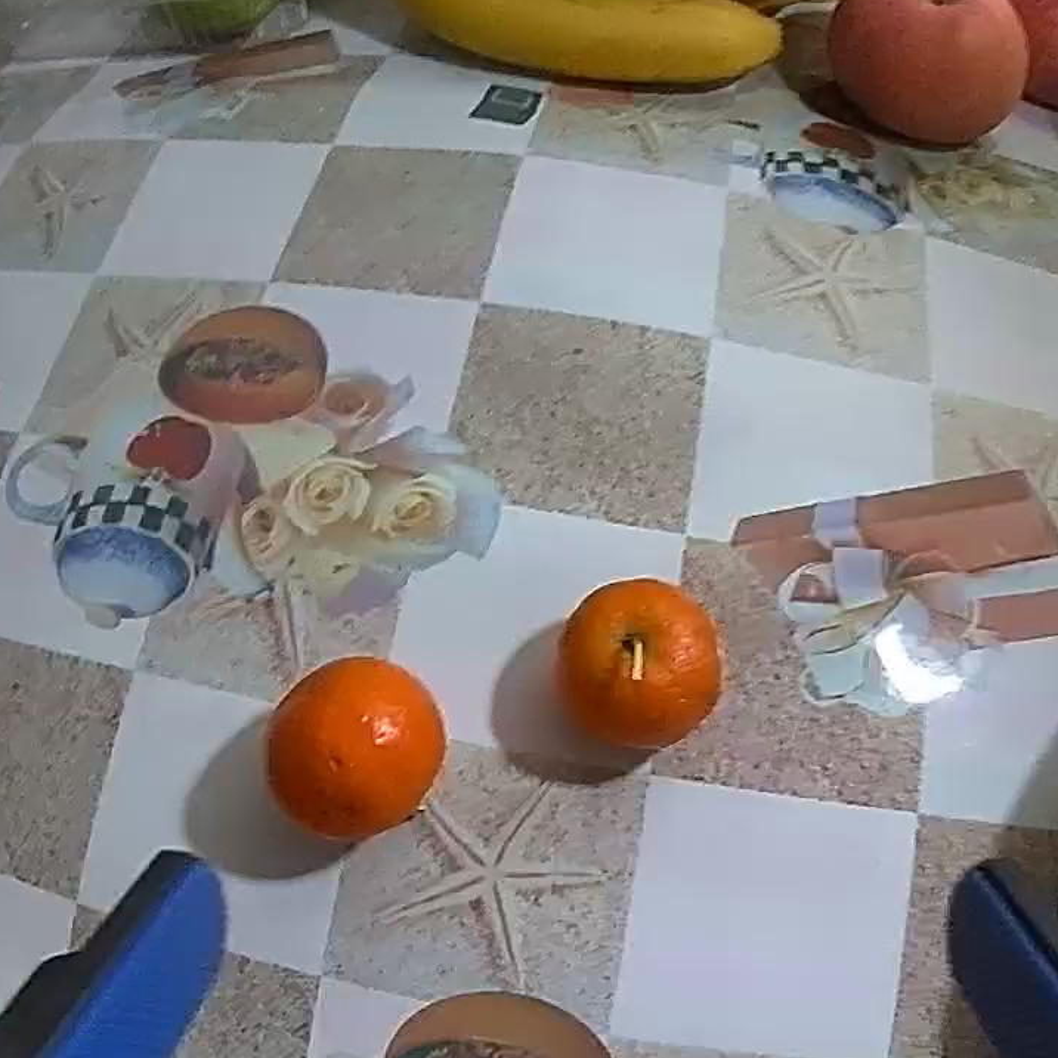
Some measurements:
Could you tell me the width of the tangerine seen at (353, 733)? Measure in centimeters. Tell me briefly.
Somewhere near 3.6 centimeters.
What's the distance from my viewpoint to the tangerine seen at (353, 733)? Measure in centimeters. Tell me briefly.
Its depth is about 17.5 centimeters.
